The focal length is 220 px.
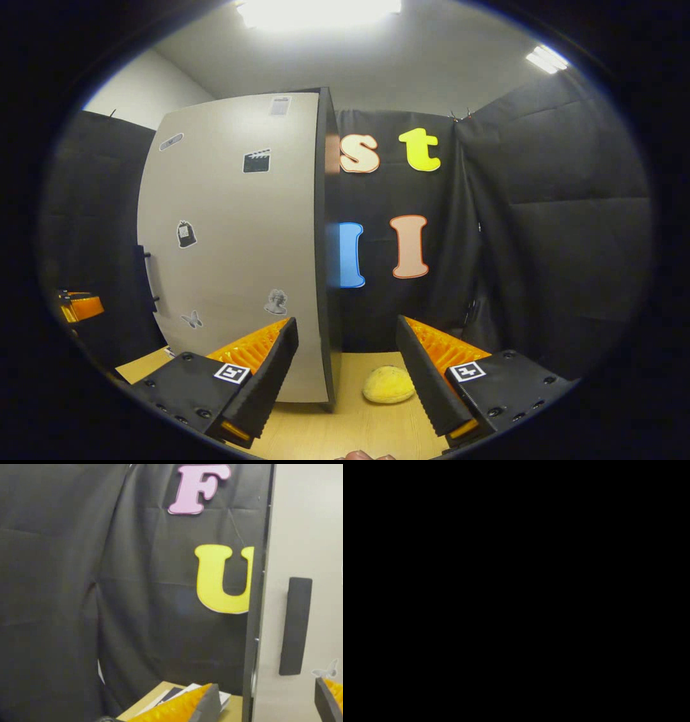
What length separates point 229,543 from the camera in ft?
2.97

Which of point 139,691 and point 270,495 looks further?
point 139,691

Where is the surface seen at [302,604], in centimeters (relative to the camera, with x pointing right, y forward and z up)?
(19.3, 27.6, -2.2)

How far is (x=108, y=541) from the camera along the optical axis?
3.619 feet

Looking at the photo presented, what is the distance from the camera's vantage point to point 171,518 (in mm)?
1007

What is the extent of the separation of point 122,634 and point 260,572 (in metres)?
0.90

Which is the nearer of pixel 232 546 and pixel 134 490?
pixel 232 546

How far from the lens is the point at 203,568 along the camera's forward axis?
0.94 meters

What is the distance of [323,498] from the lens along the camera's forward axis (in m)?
0.26

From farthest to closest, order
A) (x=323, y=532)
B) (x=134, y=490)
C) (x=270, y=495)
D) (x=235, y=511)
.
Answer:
(x=134, y=490) > (x=235, y=511) > (x=270, y=495) > (x=323, y=532)

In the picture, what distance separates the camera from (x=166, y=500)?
1.02 metres

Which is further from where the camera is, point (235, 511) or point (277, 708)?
point (235, 511)

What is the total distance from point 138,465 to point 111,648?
1.14m

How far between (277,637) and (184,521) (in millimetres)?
833

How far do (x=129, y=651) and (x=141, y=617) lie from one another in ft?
0.72

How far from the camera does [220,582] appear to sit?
0.90 metres

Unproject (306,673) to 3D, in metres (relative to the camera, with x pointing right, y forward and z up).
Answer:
(0.215, 0.290, -0.166)

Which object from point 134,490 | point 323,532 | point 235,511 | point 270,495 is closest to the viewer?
point 323,532

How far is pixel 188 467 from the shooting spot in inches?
38.80

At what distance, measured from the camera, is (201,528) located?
956 millimetres

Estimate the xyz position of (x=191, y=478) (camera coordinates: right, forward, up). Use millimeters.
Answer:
(47, 983, 663)

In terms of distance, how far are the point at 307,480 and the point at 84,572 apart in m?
1.02

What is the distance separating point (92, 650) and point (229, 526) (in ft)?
3.19
